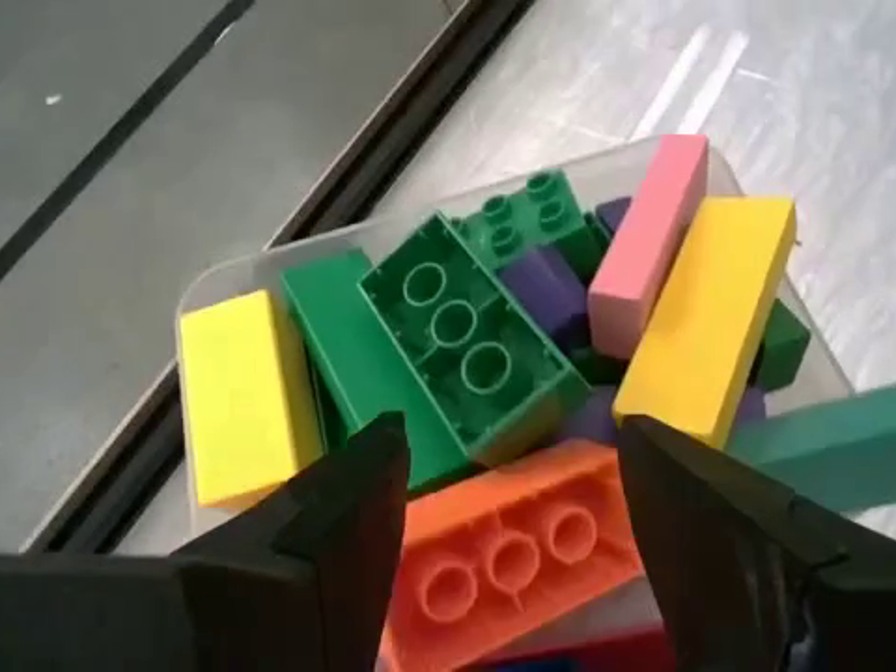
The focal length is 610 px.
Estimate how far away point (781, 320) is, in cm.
16.7
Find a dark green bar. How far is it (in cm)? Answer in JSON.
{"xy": [850, 448], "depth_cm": 13.3}
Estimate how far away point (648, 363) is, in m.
0.15
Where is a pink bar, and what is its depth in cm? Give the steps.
Location: (650, 221)
Endpoints: (616, 227), (674, 253)
Size in pixels = √((674 - 616)² + (253 - 227)²) = 64 px
Physical size ≈ 1.7 cm
Depth = focal length · physical size / size in pixels = 610 · 1.7 / 64 = 16.2 cm
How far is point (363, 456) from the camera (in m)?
0.09
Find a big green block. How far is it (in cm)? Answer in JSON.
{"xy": [465, 355], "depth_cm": 15.4}
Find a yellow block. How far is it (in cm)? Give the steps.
Location: (243, 396)
Endpoints: (184, 408), (313, 390)
Size in pixels = √((313 - 184)² + (408 - 390)²) = 130 px
Physical size ≈ 3.7 cm
Depth = focal length · physical size / size in pixels = 610 · 3.7 / 130 = 17.4 cm
